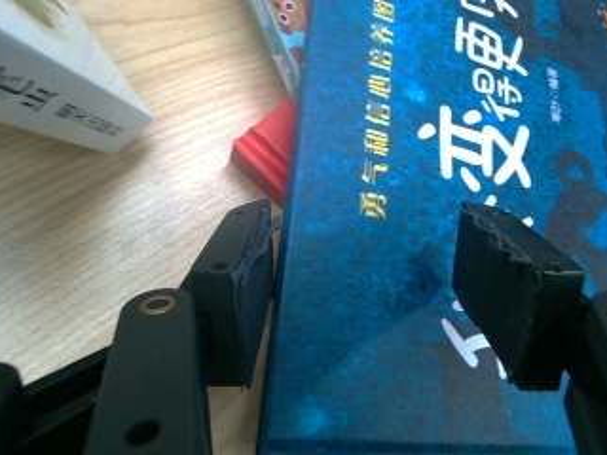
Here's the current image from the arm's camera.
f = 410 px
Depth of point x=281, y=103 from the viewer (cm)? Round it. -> about 13 centimeters
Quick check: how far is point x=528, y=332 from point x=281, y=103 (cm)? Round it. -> about 9 centimeters
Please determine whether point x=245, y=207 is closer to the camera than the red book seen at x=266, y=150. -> yes
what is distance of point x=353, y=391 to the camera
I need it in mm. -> about 94 millimeters
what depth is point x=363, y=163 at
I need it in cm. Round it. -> about 11 centimeters
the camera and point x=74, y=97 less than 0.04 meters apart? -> no
